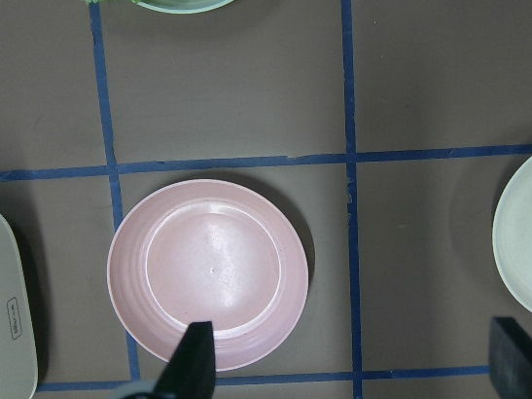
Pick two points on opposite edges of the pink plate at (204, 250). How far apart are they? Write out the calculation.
Physical span ≈ 20.4 cm
Edge pixels: (109, 255), (307, 291)
Apparent span = √((307 - 109)² + (291 - 255)²) = 201 px
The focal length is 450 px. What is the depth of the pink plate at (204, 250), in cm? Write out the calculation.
Distance from the camera = focal length · physical span / apparent span = 450 · 20.4 / 201 = 45.7 cm
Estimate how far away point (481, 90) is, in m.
0.452
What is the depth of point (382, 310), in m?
0.486
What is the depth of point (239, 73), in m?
0.451
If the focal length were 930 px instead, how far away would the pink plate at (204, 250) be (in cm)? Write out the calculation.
Distance from the camera = focal length · physical span / apparent span = 930 · 20.4 / 201 = 94.4 cm
